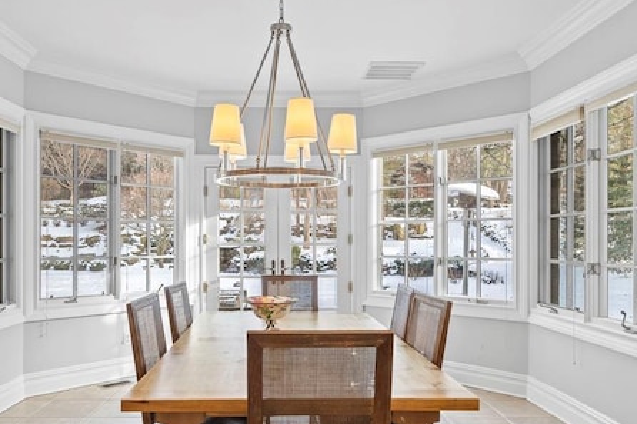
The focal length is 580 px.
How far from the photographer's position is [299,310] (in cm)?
401

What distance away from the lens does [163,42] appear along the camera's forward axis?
4.21 meters

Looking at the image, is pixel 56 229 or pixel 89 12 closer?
pixel 89 12

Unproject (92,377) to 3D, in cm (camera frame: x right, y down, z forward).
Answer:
(-192, 140, 475)

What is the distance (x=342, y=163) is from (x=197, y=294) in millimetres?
2920

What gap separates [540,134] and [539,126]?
0.07m

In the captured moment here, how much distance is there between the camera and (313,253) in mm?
5630

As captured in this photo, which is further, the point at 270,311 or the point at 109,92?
the point at 109,92

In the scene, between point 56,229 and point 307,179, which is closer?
point 307,179

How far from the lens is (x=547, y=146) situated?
4.48m

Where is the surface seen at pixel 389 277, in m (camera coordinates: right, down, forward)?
(0.66, 0.62, 5.48)

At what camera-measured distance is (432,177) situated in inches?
204

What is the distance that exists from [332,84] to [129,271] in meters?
2.48

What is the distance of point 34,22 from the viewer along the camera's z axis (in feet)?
12.5

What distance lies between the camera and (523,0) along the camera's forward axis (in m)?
3.66

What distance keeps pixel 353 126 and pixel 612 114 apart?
5.68 feet

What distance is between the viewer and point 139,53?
445 centimetres

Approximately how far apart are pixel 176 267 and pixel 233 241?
1.97 ft

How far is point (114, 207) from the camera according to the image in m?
4.94

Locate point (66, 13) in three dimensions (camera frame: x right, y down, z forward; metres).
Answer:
(-1.61, -1.26, 3.68)

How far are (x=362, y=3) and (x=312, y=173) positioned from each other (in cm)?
143

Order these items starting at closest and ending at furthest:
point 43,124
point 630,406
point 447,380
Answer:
point 447,380 → point 630,406 → point 43,124

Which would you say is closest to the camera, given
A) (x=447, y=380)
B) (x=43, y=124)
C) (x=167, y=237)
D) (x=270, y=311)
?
(x=447, y=380)
